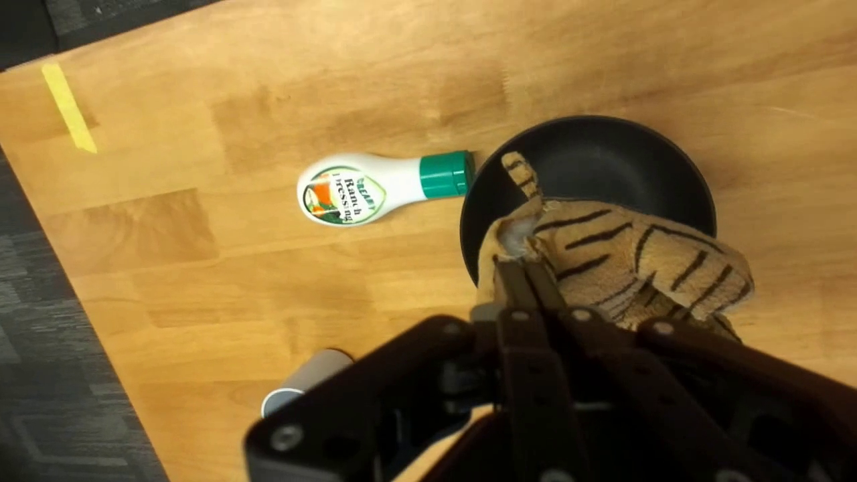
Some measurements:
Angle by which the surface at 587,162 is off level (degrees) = 12
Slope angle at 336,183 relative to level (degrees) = 10
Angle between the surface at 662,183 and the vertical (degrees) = 34
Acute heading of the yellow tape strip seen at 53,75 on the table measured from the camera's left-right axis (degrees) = 75
